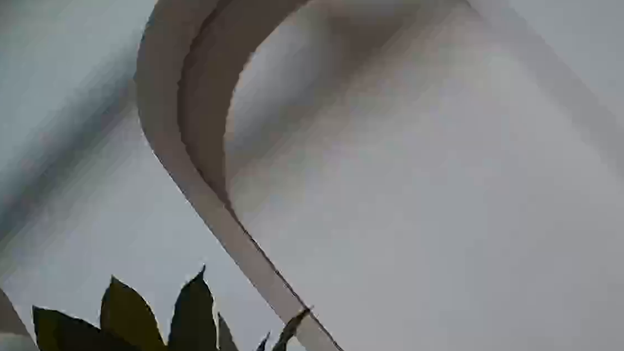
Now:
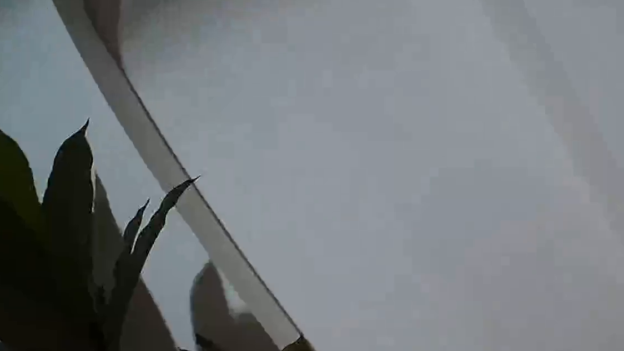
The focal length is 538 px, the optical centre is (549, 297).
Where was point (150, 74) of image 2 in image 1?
[259, 215]
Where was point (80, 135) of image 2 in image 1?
[198, 279]
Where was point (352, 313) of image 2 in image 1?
out of view
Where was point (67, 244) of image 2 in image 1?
out of view
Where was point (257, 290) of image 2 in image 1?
out of view
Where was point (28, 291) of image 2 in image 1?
out of view
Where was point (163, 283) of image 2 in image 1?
out of view
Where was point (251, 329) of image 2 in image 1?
out of view
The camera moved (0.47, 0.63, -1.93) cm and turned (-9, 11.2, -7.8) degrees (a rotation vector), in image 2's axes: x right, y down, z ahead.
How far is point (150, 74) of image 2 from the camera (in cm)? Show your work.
Same point in image 1: (259, 215)
Lens distortion: too large to triangulate
Depth by eye: about 107.3 cm
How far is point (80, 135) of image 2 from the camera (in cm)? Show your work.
Same point in image 1: (198, 279)
Lens distortion: too large to triangulate
Depth by eye: about 68.0 cm
